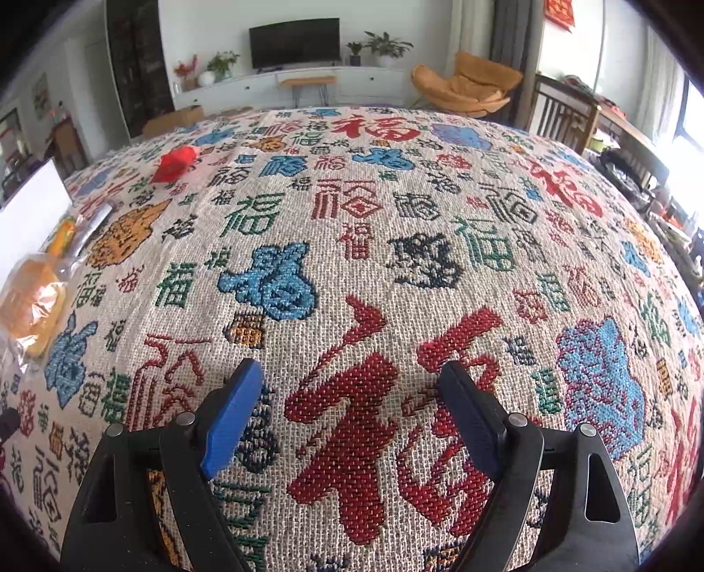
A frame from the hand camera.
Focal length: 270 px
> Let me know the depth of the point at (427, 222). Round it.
19 centimetres
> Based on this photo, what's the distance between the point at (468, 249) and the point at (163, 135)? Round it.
60 centimetres
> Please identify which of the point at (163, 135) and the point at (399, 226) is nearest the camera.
the point at (399, 226)
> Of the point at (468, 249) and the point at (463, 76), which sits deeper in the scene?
the point at (463, 76)
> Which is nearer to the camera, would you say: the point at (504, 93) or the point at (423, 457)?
the point at (423, 457)
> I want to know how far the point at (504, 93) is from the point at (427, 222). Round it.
215 centimetres
